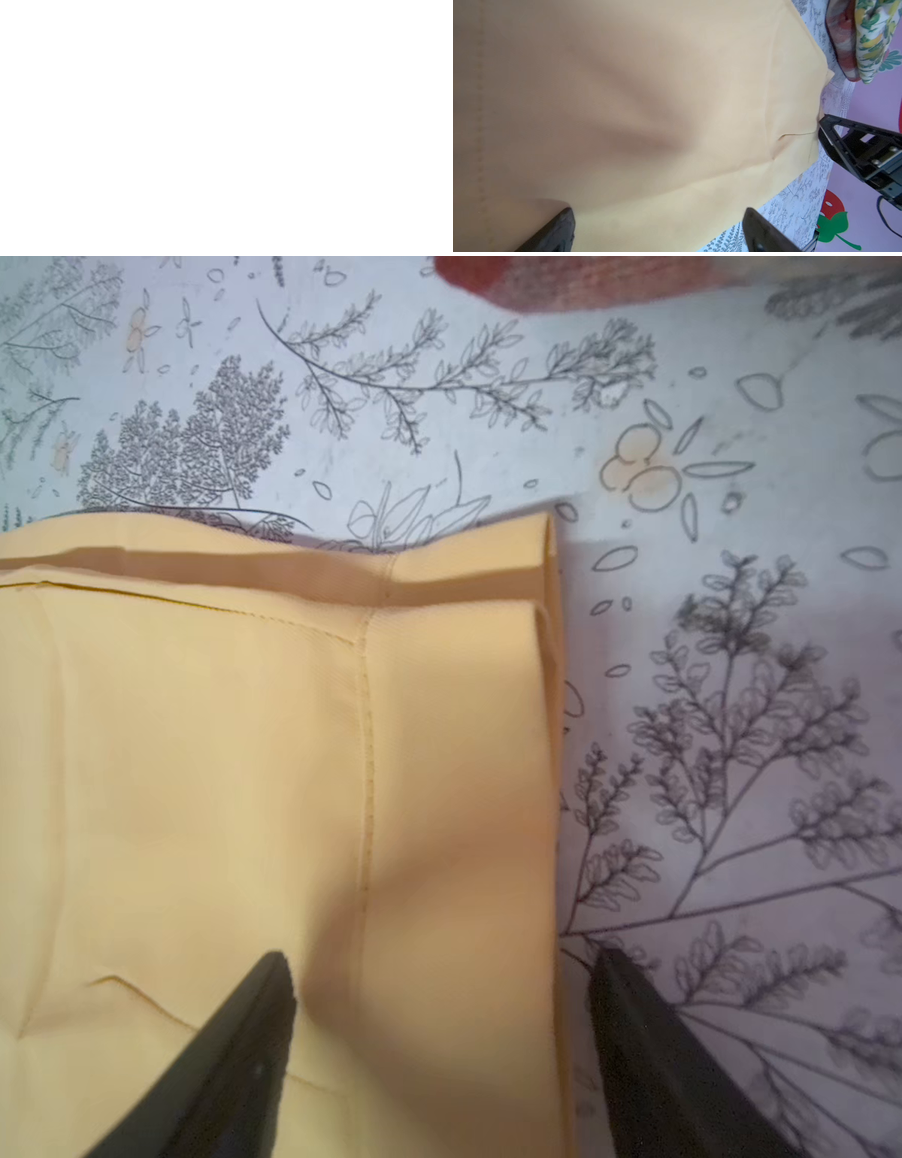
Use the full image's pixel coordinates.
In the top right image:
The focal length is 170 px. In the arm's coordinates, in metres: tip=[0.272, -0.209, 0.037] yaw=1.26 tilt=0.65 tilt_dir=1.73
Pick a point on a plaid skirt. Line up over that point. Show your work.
Plaid skirt: at (841, 24)
Going straight down, the gripper lands at: (637, 195)
Gap right in the picture ≈ 0.325 m
Gap up in the picture ≈ 0.147 m
Picture right, in the arm's axes = (cos(yaw), sin(yaw)) = (cos(1.26), sin(1.26)) = (0.306, 0.952)
Picture up, in the arm's axes = (-sin(yaw), cos(yaw)) = (-0.952, 0.306)
Move = gap right × picture right + gap up × picture up = 0.325 × (0.306, 0.952) + 0.147 × (-0.952, 0.306) = (-0.040, 0.354) m
Target = tip + move = (0.272, -0.209) + (-0.040, 0.354) = (0.232, 0.145) m
Length of the move = √((-0.040)² + 0.354²) = 0.356 m
Already lined up (within 0.02 m)? 0.356 ≥ 0.02, so no
